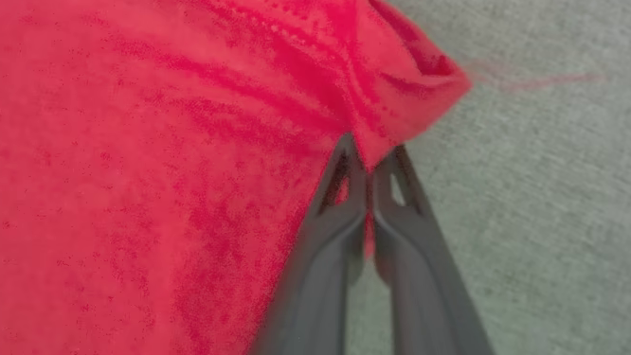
(1) The surface at <495, 96> is how far from the camera? I need it in millimetres. Roughly is fine. Leave out the unit.
Solution: 107
(2) What is the distance between the camera and the surface at <542, 144>? I need it in millimetres. Roughly is fine. Leave out the unit.
Solution: 108
(3) Distance of the surface at <56, 64> from the lens? I need it in millimetres. Roughly is fine. Leave out the unit.
Solution: 108
(4) Camera-to-surface at <182, 115> range? I need it in millimetres. Roughly is fine. Leave out the unit.
Solution: 109
(5) Tell me how far it is between the surface at <542, 144> and the surface at <304, 35>. I need it in millimetres. Roughly is fine. Leave out the unit.
Solution: 63
(6) Tell me the distance from the camera to the surface at <304, 35>. I need it in millimetres. Roughly is fine. Leave out the unit.
Solution: 104
